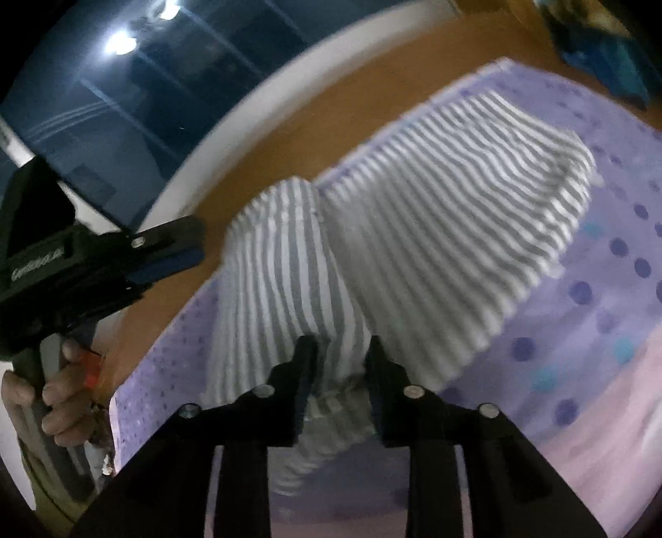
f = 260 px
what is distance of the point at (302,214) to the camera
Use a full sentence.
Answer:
The distance from the camera to the point at (302,214) is 171 millimeters.
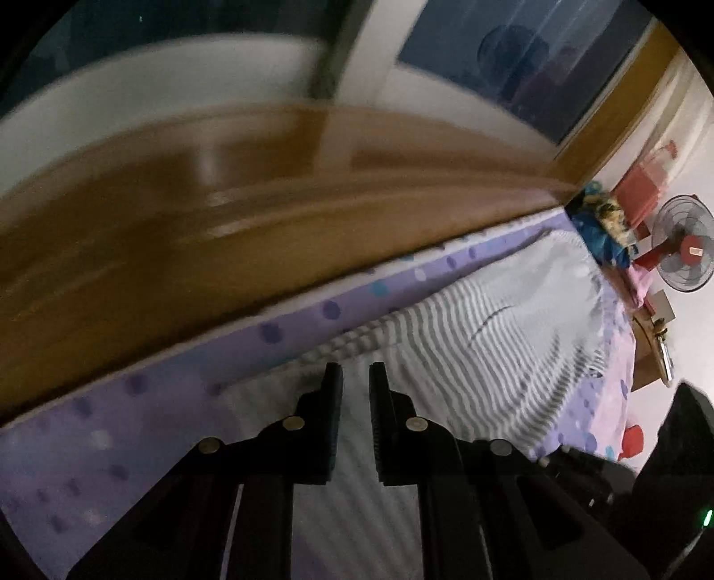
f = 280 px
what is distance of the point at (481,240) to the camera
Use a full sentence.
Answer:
The distance from the camera to the point at (481,240) is 285 millimeters.
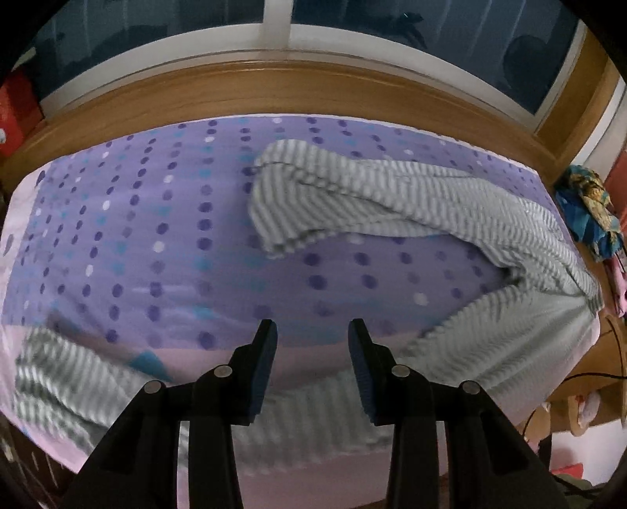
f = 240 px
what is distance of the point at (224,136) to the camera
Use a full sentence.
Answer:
The distance from the camera to the point at (224,136) is 243 millimeters.
